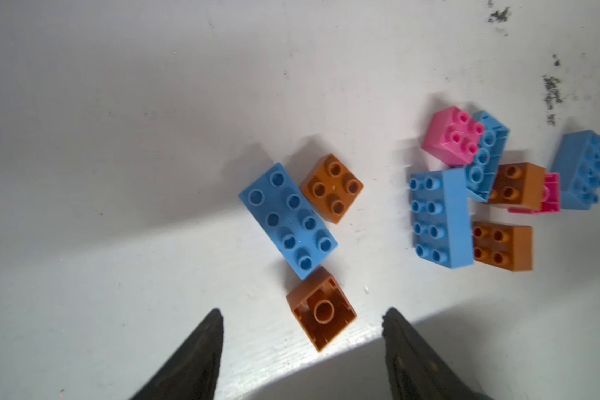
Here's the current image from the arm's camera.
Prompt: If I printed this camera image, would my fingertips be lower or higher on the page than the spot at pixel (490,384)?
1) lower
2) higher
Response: 2) higher

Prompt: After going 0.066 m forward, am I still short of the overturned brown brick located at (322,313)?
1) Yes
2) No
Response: 2) No

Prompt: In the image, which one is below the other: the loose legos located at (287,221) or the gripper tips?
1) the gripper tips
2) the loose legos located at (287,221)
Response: 1) the gripper tips

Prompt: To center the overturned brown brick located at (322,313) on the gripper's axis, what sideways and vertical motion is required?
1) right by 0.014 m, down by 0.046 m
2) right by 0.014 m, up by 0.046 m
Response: 1) right by 0.014 m, down by 0.046 m

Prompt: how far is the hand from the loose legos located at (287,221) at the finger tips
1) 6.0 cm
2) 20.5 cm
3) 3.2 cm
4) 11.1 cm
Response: 1) 6.0 cm

